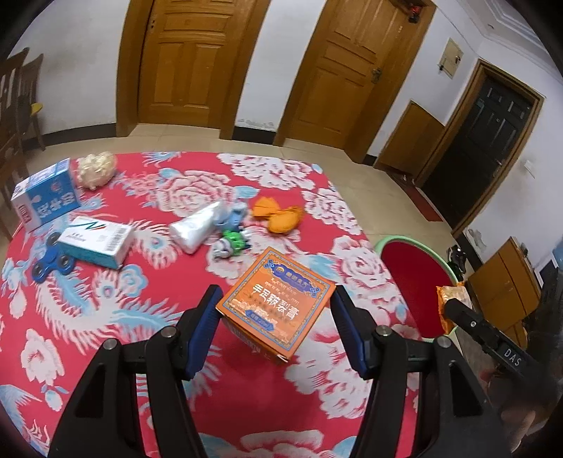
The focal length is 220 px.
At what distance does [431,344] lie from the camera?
0.06 meters

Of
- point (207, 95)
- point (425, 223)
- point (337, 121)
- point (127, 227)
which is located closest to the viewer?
point (127, 227)

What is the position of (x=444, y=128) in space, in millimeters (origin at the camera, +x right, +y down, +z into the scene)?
(1945, -1230, 1760)

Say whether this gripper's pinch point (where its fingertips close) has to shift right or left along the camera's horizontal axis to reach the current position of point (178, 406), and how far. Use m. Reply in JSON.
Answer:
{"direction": "left", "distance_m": 0.028}

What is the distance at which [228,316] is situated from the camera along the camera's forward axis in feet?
0.31

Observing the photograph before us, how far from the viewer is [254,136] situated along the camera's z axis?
163.1cm

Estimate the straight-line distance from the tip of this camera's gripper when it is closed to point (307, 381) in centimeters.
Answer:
11.1

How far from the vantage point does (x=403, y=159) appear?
209.1cm

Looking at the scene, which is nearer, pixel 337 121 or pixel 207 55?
pixel 207 55

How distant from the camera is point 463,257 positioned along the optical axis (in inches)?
53.72

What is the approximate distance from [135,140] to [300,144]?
1.45 m

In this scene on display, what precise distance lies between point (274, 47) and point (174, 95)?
889mm

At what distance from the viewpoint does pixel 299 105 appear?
1694 mm

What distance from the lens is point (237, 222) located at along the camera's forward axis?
262 mm

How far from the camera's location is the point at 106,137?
47.85 inches

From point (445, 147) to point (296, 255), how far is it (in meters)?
2.78

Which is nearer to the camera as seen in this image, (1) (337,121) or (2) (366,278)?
(2) (366,278)

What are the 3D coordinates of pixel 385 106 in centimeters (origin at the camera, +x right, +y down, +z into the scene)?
(99.5, -117.8, 158.6)

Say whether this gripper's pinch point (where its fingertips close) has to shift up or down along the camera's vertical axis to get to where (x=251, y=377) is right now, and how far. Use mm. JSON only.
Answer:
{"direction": "down", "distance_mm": 90}

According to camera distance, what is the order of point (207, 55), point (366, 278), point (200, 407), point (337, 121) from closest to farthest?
point (200, 407) → point (366, 278) → point (207, 55) → point (337, 121)

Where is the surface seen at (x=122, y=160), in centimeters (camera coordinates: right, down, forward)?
(-27.5, -12.7, 29.2)

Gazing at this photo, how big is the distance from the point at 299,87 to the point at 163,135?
1.12 m

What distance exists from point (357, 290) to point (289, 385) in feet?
0.47

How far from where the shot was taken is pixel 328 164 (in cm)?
180.2

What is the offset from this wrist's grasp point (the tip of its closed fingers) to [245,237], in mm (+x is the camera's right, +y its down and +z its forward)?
(-39, -29, 115)

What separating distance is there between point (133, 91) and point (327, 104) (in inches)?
67.94

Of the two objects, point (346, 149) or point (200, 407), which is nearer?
point (200, 407)
